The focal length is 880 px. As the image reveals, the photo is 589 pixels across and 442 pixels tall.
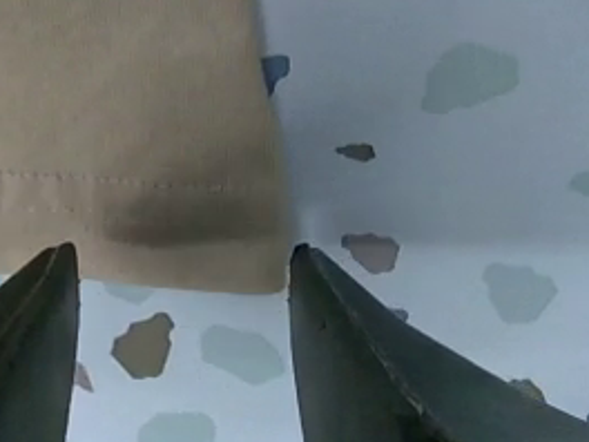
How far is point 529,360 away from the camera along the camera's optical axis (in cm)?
17.6

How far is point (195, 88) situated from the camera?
14.1 centimetres

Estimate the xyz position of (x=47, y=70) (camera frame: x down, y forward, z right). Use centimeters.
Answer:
(-2.5, 14.0, -4.1)

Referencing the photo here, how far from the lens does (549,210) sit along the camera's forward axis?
15.4 cm

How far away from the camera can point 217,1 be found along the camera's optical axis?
13.1 centimetres

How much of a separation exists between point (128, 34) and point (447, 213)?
0.062 metres

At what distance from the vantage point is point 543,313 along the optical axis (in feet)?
0.552

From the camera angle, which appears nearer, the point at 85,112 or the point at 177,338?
the point at 85,112

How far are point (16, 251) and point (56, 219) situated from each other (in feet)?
0.041

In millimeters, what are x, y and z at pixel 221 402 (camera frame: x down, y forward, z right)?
(39, 189, -16)

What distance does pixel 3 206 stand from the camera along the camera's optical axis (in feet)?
0.521

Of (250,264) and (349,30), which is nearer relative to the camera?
(349,30)

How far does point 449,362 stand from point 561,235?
0.066 metres

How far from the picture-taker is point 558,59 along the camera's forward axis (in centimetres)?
13.6

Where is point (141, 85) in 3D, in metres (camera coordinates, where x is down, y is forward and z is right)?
(-0.022, 0.141, -0.025)

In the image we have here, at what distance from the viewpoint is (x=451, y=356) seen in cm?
10.1

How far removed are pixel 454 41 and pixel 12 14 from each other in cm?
6.9

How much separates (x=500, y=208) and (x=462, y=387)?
0.067 m

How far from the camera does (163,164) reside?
0.151m

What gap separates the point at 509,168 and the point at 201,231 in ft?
0.177

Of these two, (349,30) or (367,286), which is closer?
(349,30)
